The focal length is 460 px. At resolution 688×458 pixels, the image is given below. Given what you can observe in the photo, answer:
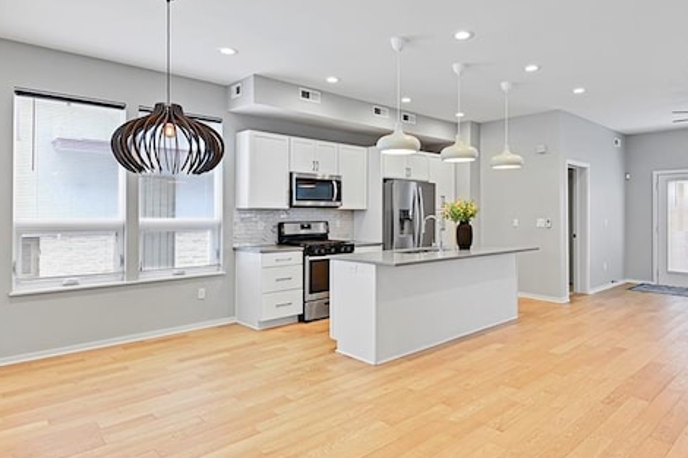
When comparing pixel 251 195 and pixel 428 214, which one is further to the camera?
pixel 428 214

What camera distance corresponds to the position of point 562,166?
6.50 metres

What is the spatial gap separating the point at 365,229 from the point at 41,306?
3802 mm

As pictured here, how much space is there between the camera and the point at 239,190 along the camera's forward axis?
5.62 meters

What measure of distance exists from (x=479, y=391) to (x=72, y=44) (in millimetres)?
4591

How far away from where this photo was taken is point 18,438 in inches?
119

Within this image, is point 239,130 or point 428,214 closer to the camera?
point 239,130

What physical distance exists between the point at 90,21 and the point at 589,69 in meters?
4.67

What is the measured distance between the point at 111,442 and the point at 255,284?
2614 millimetres

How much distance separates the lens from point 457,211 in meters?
4.92

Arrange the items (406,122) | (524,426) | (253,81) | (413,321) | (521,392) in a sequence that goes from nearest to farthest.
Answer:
(524,426), (521,392), (413,321), (253,81), (406,122)

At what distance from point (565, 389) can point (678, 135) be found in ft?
21.8

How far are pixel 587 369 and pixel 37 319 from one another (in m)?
4.88

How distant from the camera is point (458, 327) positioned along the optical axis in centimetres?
479

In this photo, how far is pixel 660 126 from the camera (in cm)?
738

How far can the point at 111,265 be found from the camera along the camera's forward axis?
5004 mm

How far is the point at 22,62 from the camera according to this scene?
14.4ft

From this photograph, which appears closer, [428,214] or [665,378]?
[665,378]

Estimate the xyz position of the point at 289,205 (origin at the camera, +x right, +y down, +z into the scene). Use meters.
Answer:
(-0.66, -0.30, 5.83)

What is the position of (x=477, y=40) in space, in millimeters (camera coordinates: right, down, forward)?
(1189, -1671, 3908)

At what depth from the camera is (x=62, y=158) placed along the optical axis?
470 cm

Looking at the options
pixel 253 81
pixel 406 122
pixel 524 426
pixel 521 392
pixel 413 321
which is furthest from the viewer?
pixel 406 122

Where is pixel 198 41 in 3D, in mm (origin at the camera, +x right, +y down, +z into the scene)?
(-1278, -1670, 4178)
